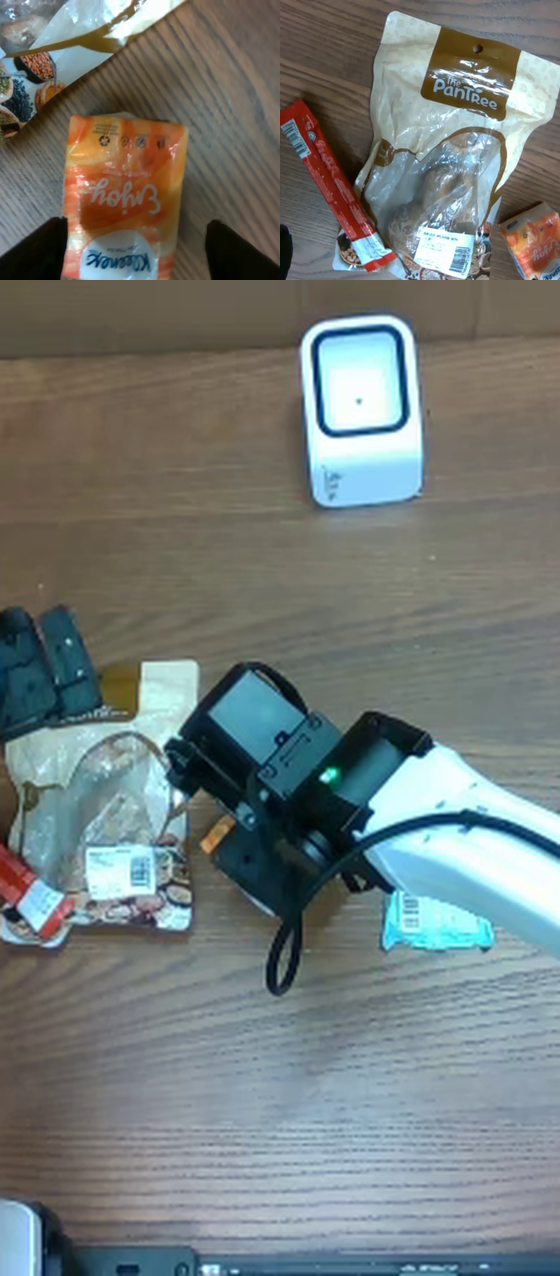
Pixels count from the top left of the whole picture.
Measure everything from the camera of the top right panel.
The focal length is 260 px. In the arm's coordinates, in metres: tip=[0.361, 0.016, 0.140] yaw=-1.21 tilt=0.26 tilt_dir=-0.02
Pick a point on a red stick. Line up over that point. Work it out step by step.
Red stick: at (334, 195)
Spot straight below the gripper: (412, 156)
Gap right in the picture ≈ -0.065 m
Gap up in the picture ≈ -0.033 m
Picture right, in the arm's axes = (cos(yaw), sin(yaw)) = (cos(-1.21), sin(-1.21)) = (0.353, -0.936)
Picture up, in the arm's axes = (-sin(yaw), cos(yaw)) = (0.936, 0.353)
Move = gap right · picture right + gap up · picture up = -0.065 · (0.353, -0.936) + (-0.033) · (0.936, 0.353) = (-0.054, 0.049) m
Target = tip + move = (0.361, 0.016) + (-0.054, 0.049) = (0.307, 0.065) m
Length of the move = √((-0.054)² + 0.049²) = 0.073 m
Lined up before the move (within 0.02 m)? 0.073 ≥ 0.02, so no
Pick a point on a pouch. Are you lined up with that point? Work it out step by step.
Pouch: at (448, 162)
Spot straight below the gripper: (412, 156)
Gap right in the picture ≈ 0.029 m
Gap up in the picture ≈ -0.006 m
Picture right, in the arm's axes = (cos(yaw), sin(yaw)) = (cos(-1.21), sin(-1.21)) = (0.353, -0.936)
Picture up, in the arm's axes = (-sin(yaw), cos(yaw)) = (0.936, 0.353)
Move = gap right · picture right + gap up · picture up = 0.029 · (0.353, -0.936) + (-0.006) · (0.936, 0.353) = (0.005, -0.029) m
Target = tip + move = (0.361, 0.016) + (0.005, -0.029) = (0.366, -0.013) m
Length of the move = √(0.005² + (-0.029)²) = 0.029 m
Lined up (within 0.02 m)? 0.029 ≥ 0.02, so no
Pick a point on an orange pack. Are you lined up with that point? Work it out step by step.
Orange pack: at (536, 252)
Spot straight below the gripper: (412, 156)
Gap right in the picture ≈ 0.115 m
Gap up in the picture ≈ -0.094 m
Picture right, in the arm's axes = (cos(yaw), sin(yaw)) = (cos(-1.21), sin(-1.21)) = (0.353, -0.936)
Picture up, in the arm's axes = (-sin(yaw), cos(yaw)) = (0.936, 0.353)
Move = gap right · picture right + gap up · picture up = 0.115 · (0.353, -0.936) + (-0.094) · (0.936, 0.353) = (-0.047, -0.141) m
Target = tip + move = (0.361, 0.016) + (-0.047, -0.141) = (0.314, -0.125) m
Length of the move = √((-0.047)² + (-0.141)²) = 0.149 m
Lined up (within 0.02 m)? 0.149 ≥ 0.02, so no
